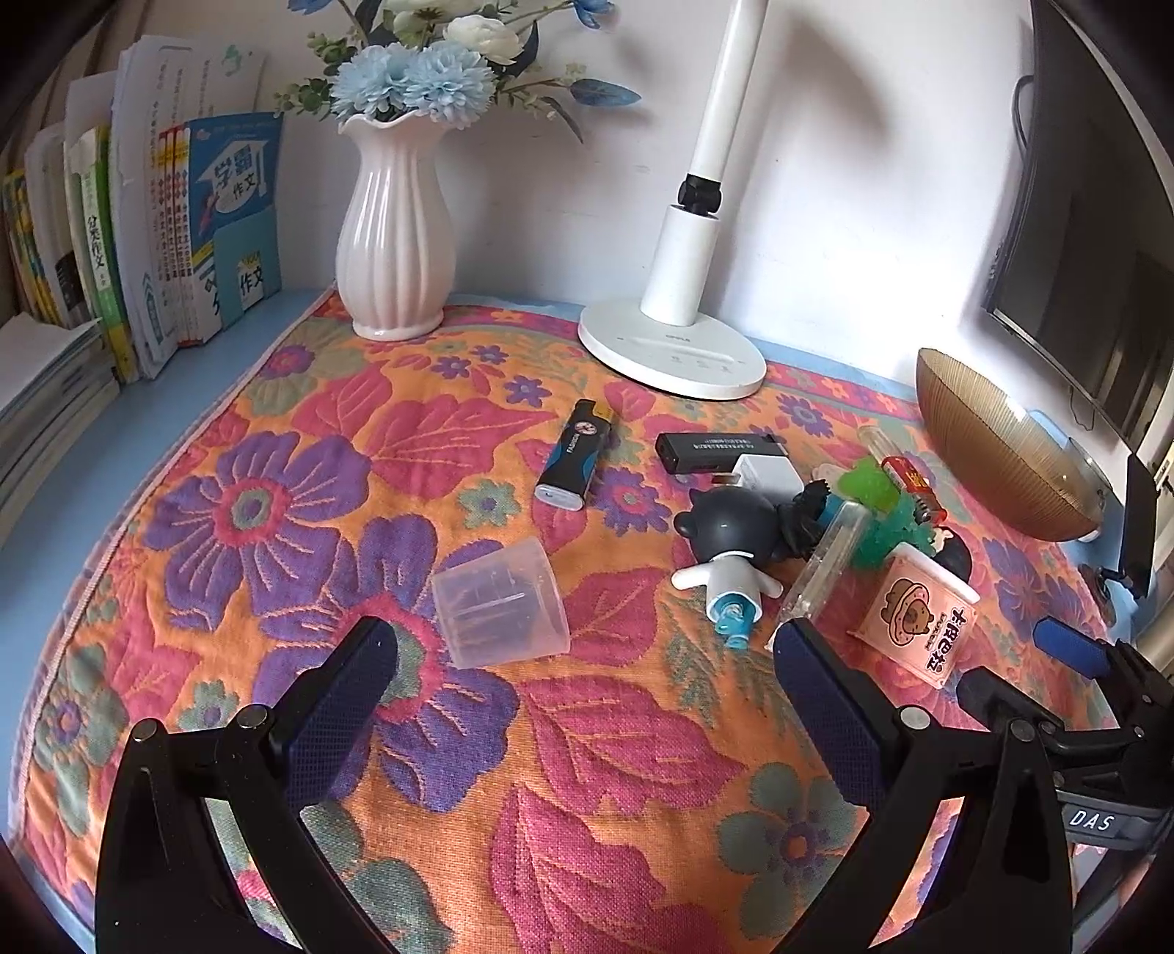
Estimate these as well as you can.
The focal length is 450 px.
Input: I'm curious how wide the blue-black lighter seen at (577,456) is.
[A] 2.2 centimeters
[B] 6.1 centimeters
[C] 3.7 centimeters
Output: A
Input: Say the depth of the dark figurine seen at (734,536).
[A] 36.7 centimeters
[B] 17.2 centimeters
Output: B
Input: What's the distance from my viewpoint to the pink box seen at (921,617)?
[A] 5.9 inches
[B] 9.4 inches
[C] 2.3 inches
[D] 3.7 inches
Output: A
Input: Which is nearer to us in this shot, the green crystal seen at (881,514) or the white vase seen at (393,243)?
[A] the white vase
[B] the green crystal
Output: B
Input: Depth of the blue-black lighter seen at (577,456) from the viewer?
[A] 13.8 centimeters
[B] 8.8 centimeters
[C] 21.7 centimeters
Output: C
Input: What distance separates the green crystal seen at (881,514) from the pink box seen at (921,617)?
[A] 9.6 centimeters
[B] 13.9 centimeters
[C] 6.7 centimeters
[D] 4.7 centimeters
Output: C
